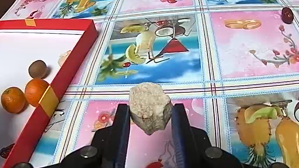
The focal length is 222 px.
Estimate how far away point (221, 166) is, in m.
0.07
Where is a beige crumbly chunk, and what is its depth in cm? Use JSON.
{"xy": [150, 112], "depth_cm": 11.3}
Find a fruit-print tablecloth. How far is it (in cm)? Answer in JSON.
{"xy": [259, 49], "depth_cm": 23.8}
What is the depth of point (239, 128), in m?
0.17
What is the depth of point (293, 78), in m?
0.20
